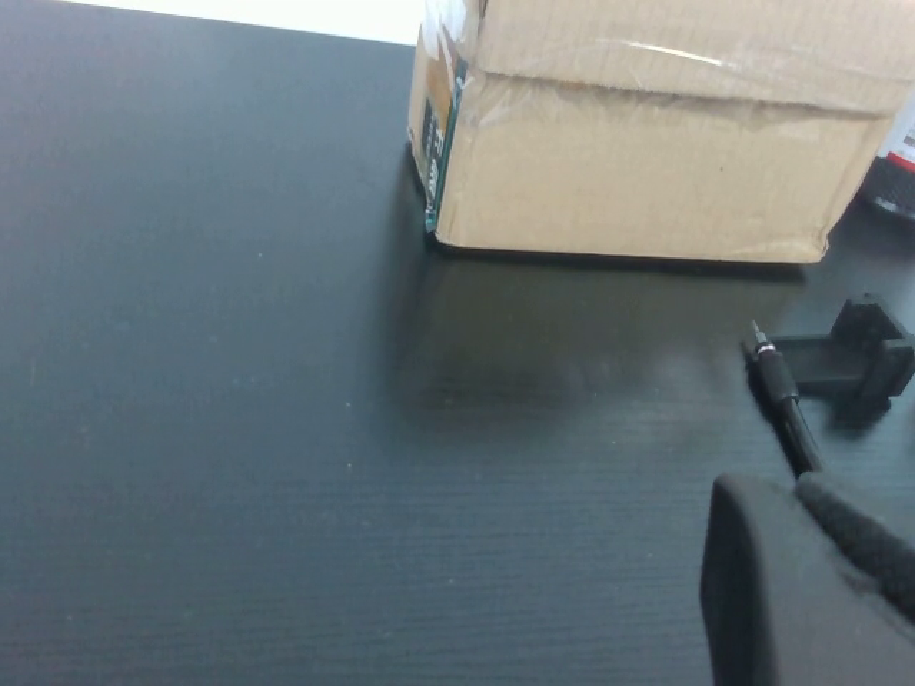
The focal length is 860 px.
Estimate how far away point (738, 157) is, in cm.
38.9
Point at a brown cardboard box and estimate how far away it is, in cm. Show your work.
Location: (644, 159)
Edges: (408, 132), (888, 132)
Span in the image = 888 − 408 = 480 px
True span ≈ 22.8 cm
Depth = focal length × true span / span in the image = 860 × 22.8 / 480 = 40.9 cm
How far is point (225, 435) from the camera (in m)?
0.294
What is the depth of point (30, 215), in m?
0.368
